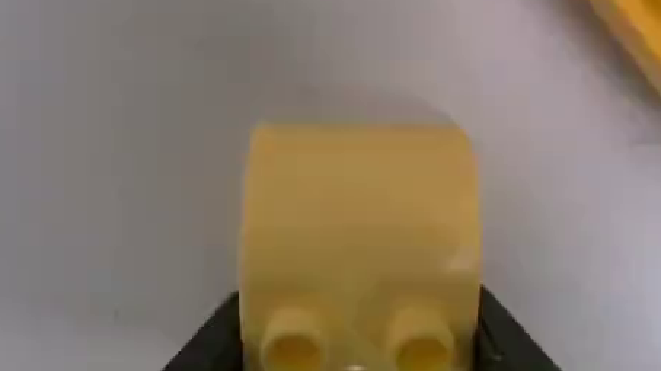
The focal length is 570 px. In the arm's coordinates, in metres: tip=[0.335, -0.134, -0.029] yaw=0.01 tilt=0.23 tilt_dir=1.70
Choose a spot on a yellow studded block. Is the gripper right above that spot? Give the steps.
Yellow studded block: at (358, 208)
Spot straight below the gripper: (358, 317)
Offset right in the image ≈ 0.001 m
Offset up in the image ≈ 0.027 m
Image right, in the arm's axes = (cos(yaw), sin(yaw)) = (cos(0.01), sin(0.01)) = (1.000, 0.010)
Image up, in the arm's axes = (-sin(yaw), cos(yaw)) = (-0.010, 1.000)
Move = offset right · image right + offset up · image up = 0.001 · (1.000, 0.010) + 0.027 · (-0.010, 1.000) = (0.001, 0.027) m
Target = tip + move = (0.335, -0.134) + (0.001, 0.027) = (0.336, -0.107) m
Length of the move = √(0.001² + 0.027²) = 0.027 m
Lined up (within 0.02 m)? 0.027 ≥ 0.02, so no
